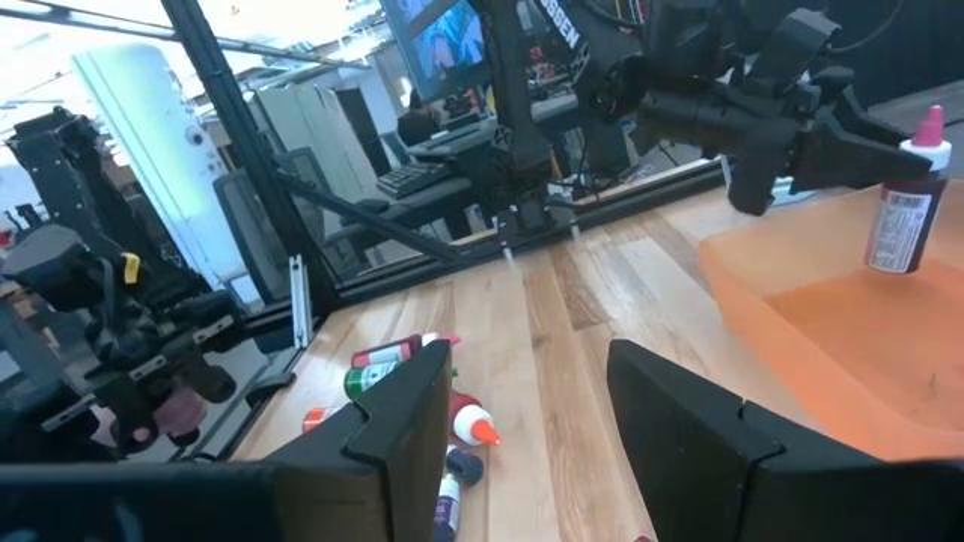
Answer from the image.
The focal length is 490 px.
Splitting the image down the middle, would the left piece hold less or more of the pink nozzle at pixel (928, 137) than the right piece?
less
To get the pink nozzle out of the picture by the longest sideways route, do I slide it right or left?
left
